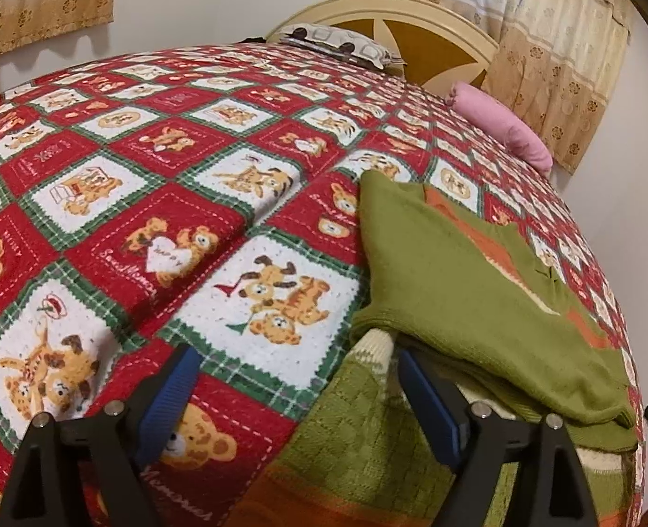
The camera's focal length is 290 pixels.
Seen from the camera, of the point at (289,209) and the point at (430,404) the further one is the point at (289,209).
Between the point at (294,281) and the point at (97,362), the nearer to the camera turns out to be the point at (97,362).
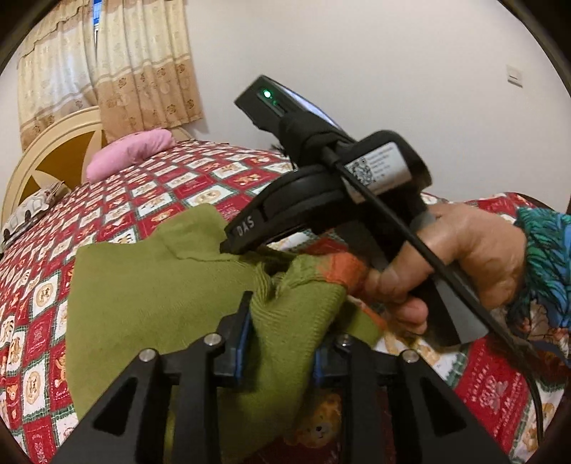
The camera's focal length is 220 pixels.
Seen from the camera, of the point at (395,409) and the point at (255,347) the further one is the point at (255,347).
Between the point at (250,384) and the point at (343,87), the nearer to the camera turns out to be the point at (250,384).
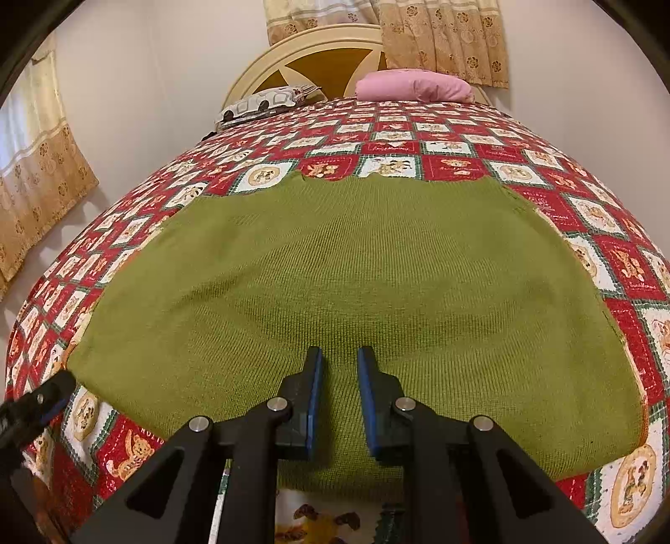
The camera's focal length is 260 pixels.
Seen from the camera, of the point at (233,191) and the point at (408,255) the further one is the point at (233,191).
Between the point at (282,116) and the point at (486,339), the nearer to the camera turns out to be the point at (486,339).
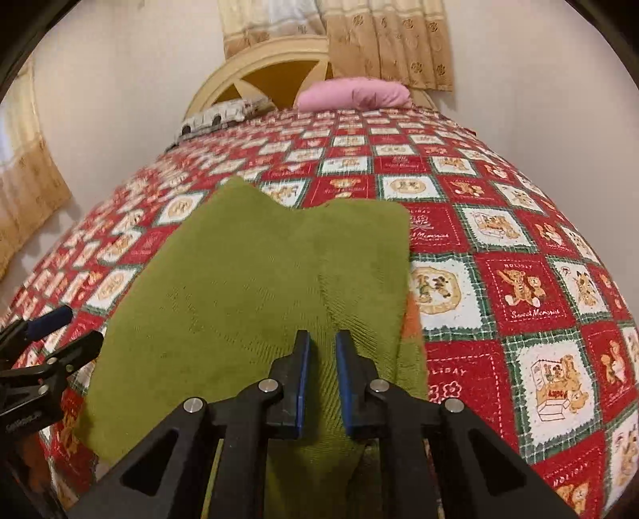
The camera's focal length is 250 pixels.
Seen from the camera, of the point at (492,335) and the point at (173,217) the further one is the point at (173,217).
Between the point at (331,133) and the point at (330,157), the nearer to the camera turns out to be the point at (330,157).
